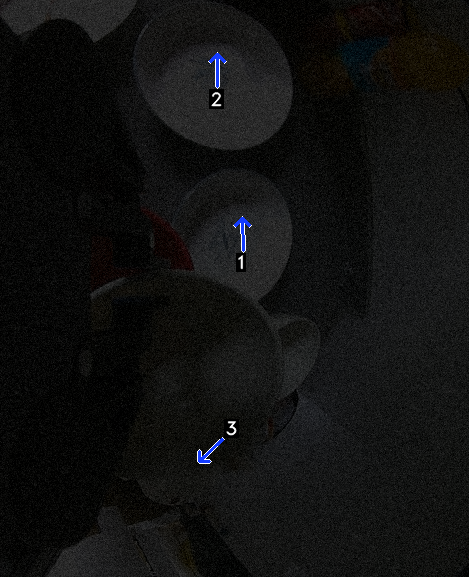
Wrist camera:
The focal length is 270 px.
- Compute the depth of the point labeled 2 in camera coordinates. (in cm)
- 22.7 cm
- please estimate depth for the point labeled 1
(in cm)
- 32.4 cm
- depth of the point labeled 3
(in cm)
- 15.6 cm
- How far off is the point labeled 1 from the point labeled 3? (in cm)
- 26.8 cm
